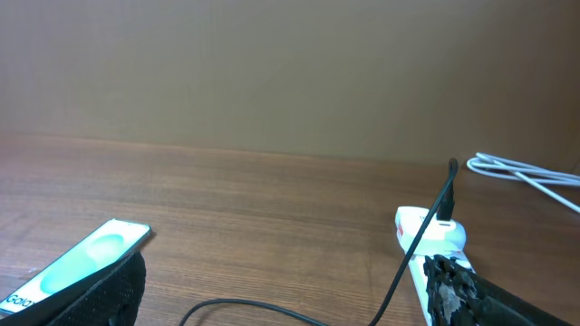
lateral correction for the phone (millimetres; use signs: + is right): -213
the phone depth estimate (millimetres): 369
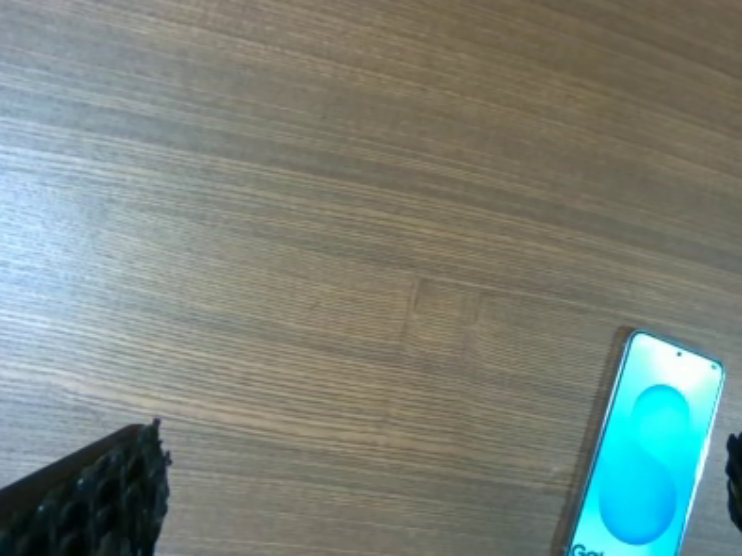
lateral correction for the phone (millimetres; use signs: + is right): 114
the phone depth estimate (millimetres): 364
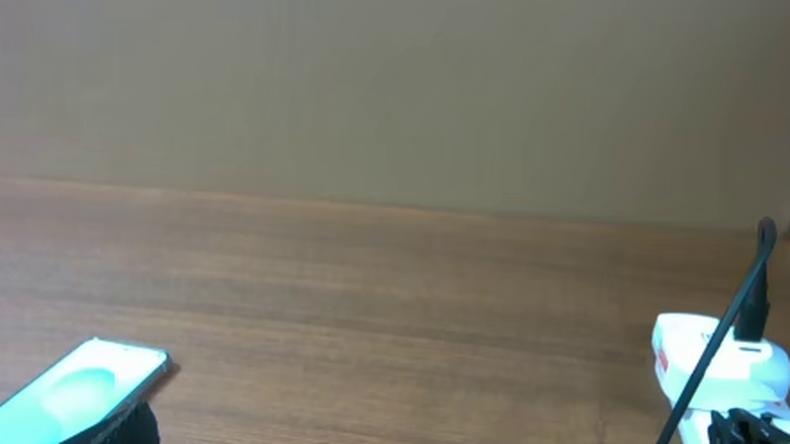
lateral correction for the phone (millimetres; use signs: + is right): -213
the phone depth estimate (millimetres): 369
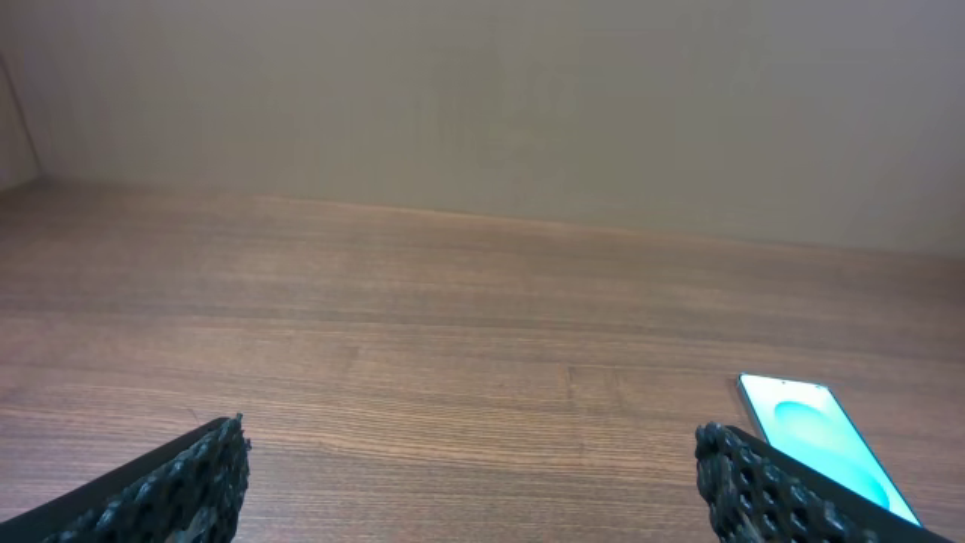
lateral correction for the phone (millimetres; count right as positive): 228
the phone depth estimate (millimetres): 342
